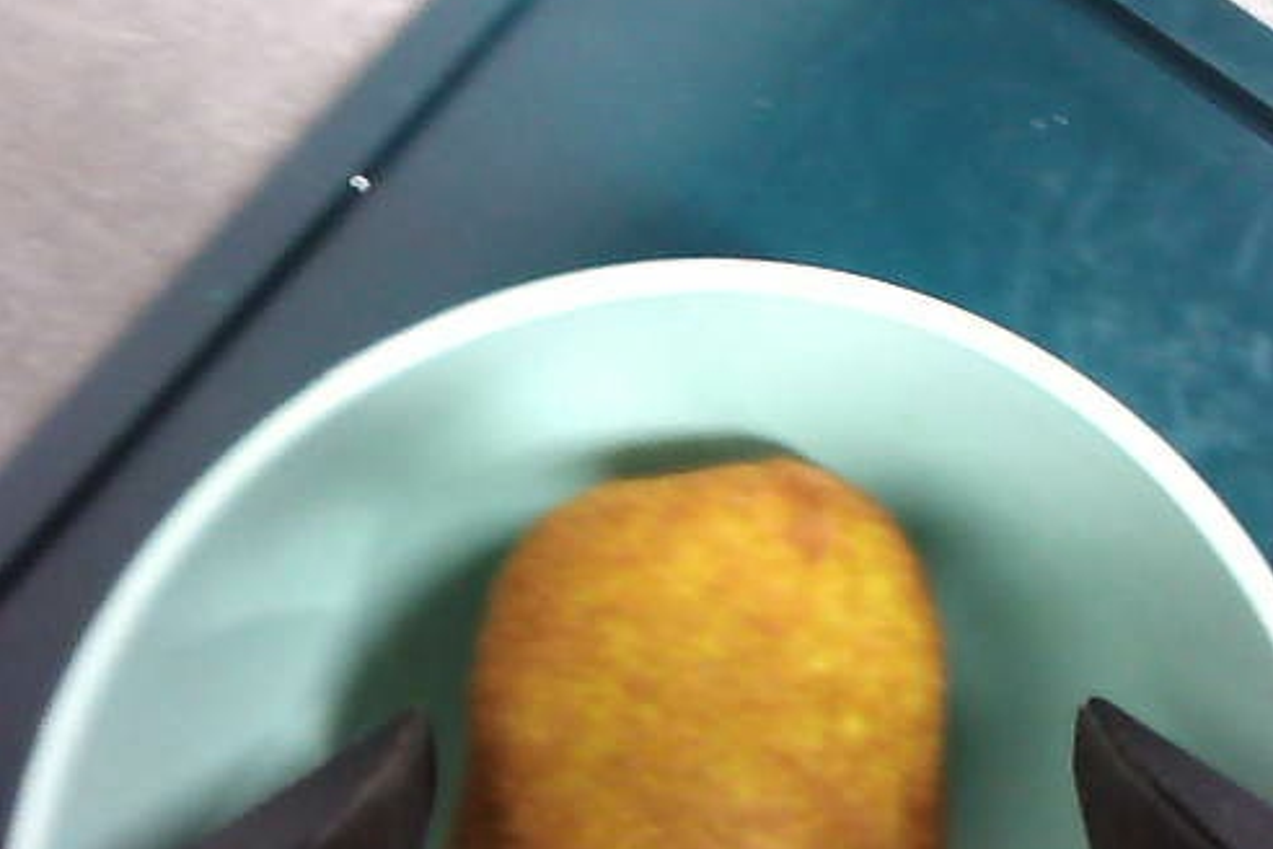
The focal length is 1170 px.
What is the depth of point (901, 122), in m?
0.182
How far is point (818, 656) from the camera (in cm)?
12.0
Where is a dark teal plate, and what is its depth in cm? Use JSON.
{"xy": [948, 122], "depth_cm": 18.2}
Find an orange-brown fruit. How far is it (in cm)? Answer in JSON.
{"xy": [702, 770], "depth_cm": 11.5}
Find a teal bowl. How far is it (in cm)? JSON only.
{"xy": [1129, 586], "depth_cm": 12.1}
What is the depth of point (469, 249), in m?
0.172
